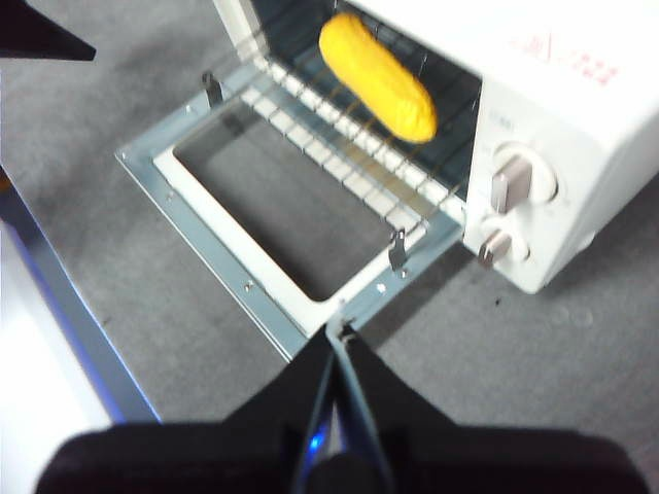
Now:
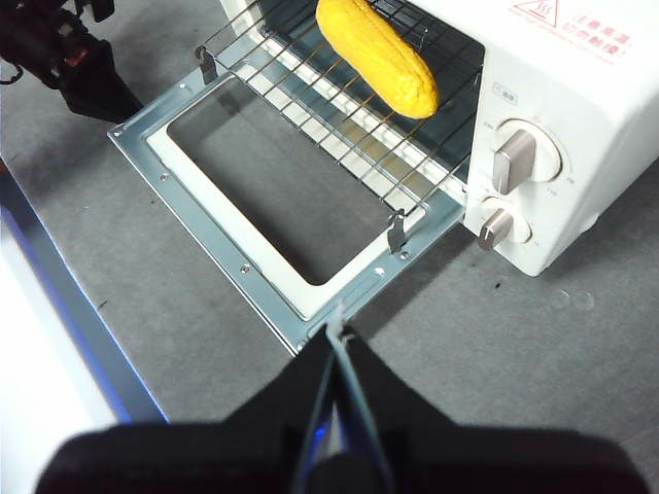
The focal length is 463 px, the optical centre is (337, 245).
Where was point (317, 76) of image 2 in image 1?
[320, 100]
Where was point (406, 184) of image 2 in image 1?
[407, 203]
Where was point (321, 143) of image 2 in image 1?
[324, 164]
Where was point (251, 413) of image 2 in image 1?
on the gripper
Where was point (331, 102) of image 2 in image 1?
[333, 125]
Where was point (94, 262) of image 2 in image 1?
[99, 280]
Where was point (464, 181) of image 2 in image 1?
[464, 200]
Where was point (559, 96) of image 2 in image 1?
[554, 122]
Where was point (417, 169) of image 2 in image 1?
[418, 189]
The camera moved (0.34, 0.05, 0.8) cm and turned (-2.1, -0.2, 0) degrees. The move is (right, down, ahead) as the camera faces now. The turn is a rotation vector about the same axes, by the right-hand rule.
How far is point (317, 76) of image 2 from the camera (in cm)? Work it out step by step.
Same point in image 1: (320, 100)
Lens distortion: small
With the camera's turn undone = (320, 100) rotated by (2.1, 0.2, 0) degrees = (321, 81)
Shift in y = 81 - 76 = 5 px, too small to triangulate
Depth ≈ 41.4 cm
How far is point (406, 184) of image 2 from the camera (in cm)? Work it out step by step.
Same point in image 1: (407, 203)
Lens distortion: small
With the camera's turn undone = (407, 203) rotated by (2.1, 0.2, 0) degrees = (409, 186)
Shift in x = 409 - 406 = 3 px, too small to triangulate
Depth ≈ 36.7 cm
